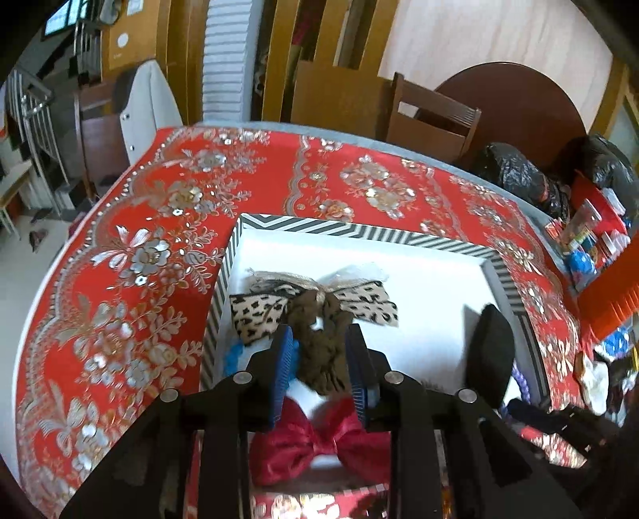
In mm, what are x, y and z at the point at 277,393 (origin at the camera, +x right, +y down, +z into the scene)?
(-15, 45, 79)

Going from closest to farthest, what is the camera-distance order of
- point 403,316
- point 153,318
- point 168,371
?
point 168,371, point 153,318, point 403,316

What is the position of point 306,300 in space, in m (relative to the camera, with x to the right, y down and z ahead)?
(-0.010, 0.025, 0.191)

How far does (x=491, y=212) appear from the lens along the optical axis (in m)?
0.42

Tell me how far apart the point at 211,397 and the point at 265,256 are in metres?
0.18

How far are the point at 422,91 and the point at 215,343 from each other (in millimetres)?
941

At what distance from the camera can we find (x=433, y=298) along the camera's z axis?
24.6 centimetres

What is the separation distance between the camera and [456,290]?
0.26 metres

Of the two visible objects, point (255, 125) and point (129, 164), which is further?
point (129, 164)

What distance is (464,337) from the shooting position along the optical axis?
222 millimetres

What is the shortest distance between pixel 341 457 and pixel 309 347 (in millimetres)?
83

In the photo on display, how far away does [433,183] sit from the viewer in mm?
427

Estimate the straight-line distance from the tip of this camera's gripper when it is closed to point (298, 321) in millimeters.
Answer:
53

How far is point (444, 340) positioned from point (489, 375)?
0.06 m

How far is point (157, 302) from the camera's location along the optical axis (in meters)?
0.19

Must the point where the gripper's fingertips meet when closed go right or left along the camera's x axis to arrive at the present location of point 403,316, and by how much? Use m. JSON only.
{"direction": "right", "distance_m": 0.081}

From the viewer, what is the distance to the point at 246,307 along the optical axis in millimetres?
188

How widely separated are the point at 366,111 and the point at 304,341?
89.2 cm

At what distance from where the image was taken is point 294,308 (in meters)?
0.19

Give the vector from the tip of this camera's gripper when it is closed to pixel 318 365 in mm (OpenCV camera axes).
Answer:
(-1, 34, 34)

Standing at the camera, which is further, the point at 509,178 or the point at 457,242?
the point at 509,178

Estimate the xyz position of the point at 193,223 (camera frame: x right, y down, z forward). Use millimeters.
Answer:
(-147, -52, 255)

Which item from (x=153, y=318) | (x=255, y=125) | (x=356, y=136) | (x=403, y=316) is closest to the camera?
(x=153, y=318)

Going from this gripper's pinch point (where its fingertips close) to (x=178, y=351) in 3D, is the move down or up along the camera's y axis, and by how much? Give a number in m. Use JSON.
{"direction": "down", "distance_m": 0.033}

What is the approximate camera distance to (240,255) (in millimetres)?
225

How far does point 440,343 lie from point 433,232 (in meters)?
0.17

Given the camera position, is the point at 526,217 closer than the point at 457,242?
No
